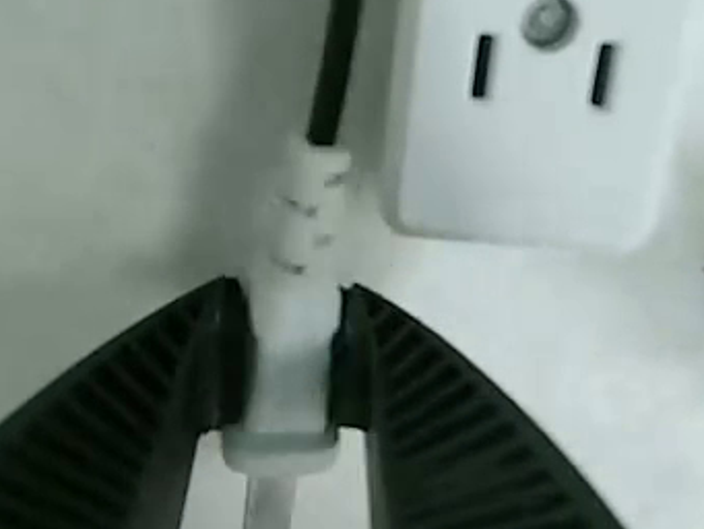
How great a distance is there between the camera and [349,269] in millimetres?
122

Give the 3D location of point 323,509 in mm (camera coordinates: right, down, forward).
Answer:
(-4, 35, 135)

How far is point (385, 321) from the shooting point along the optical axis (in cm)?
11.6

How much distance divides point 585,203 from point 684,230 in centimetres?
3.2

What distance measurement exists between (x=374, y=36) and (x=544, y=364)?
0.05 m

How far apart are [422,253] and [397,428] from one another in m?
0.03

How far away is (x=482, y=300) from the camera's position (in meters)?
0.12

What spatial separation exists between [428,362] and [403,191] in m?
0.03

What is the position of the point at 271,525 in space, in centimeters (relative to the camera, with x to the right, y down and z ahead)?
(-1.1, 3.4, 12.4)

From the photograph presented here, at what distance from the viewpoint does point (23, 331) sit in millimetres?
122

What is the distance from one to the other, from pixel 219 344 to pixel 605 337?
0.05 meters

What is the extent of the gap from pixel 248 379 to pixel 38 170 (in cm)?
3.7

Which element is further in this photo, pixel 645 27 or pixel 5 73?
pixel 5 73

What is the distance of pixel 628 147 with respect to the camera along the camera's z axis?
0.292 feet

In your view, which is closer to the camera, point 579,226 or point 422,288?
point 579,226

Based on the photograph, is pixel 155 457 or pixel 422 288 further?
pixel 422 288

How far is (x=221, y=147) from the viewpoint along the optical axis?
0.11 metres

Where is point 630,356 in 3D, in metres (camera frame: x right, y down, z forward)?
(0.036, 0.012, 0.124)

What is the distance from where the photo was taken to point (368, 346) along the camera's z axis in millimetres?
114

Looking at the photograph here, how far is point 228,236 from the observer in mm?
118

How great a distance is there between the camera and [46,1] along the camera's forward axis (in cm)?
10.7
